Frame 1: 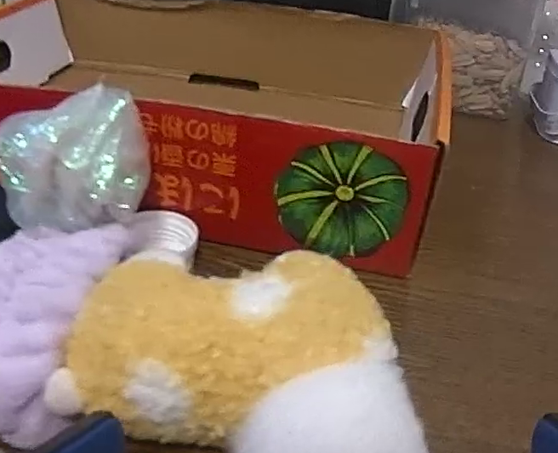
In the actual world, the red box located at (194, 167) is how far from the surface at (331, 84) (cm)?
22.7 cm
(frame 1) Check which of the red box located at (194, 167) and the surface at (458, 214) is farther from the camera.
the surface at (458, 214)
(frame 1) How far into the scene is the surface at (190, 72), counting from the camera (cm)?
50.5 cm
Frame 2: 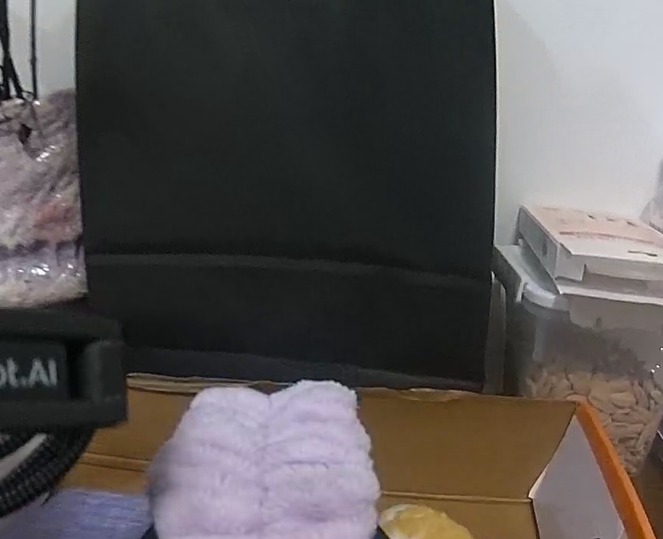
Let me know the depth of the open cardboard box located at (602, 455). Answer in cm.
23.5 cm
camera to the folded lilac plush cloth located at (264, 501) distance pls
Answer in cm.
11.0 cm
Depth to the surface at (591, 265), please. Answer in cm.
27.7 cm
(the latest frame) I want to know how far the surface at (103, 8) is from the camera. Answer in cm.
31.0 cm
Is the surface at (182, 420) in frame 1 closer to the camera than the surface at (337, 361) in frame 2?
yes
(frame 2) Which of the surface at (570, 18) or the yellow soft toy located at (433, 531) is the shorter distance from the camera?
the yellow soft toy located at (433, 531)
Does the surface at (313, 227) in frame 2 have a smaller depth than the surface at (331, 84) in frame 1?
yes
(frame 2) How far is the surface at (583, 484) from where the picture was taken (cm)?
24.4 cm
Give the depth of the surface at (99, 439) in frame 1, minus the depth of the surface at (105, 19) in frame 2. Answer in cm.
-19.9 cm
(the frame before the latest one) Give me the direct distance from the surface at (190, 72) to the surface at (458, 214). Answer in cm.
26.1 cm
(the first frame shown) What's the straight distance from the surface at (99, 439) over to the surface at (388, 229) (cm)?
19.1 cm
